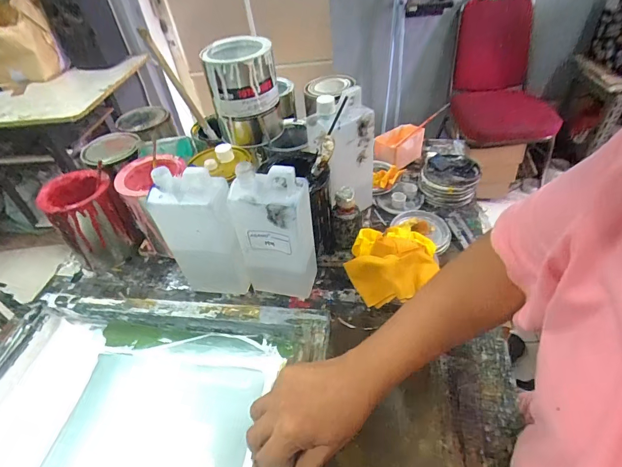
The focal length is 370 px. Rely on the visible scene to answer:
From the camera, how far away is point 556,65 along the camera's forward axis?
6.681ft

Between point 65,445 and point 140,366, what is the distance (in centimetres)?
11.6

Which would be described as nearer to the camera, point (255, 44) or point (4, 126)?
point (255, 44)

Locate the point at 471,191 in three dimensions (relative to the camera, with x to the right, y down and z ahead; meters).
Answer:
(0.299, -0.078, 0.694)

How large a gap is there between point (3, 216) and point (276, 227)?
7.429ft

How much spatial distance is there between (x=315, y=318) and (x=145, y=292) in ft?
0.99

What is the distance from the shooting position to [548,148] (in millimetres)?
1853

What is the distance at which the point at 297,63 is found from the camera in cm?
214.4

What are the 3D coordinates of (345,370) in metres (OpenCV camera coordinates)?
(0.034, 0.136, 0.370)

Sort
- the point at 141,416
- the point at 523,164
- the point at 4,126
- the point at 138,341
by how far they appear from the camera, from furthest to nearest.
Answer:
the point at 523,164 → the point at 4,126 → the point at 138,341 → the point at 141,416

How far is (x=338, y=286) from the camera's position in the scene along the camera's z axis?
0.60m

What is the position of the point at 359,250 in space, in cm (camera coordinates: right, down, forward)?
(7.1, 2.4, 54.9)

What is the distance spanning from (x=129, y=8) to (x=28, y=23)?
411mm

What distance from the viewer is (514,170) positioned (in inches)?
73.91

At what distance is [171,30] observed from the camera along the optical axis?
1.91 m

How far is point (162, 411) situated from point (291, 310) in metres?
0.21

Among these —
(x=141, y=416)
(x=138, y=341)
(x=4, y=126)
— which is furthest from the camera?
(x=4, y=126)

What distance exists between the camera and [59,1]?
154.1 cm

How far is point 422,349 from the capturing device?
14.96 inches

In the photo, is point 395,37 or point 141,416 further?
point 395,37

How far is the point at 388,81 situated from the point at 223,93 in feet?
7.86

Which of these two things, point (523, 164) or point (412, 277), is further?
point (523, 164)

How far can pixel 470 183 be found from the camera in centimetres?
69.0
